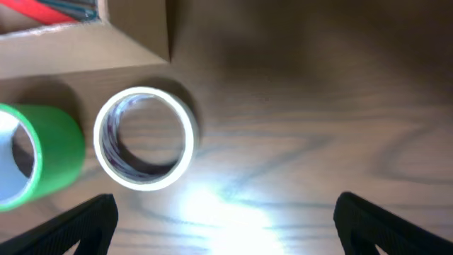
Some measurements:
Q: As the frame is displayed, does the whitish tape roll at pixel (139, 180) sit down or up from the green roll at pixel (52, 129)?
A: down
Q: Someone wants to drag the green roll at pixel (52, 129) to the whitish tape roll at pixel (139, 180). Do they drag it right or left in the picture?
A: right
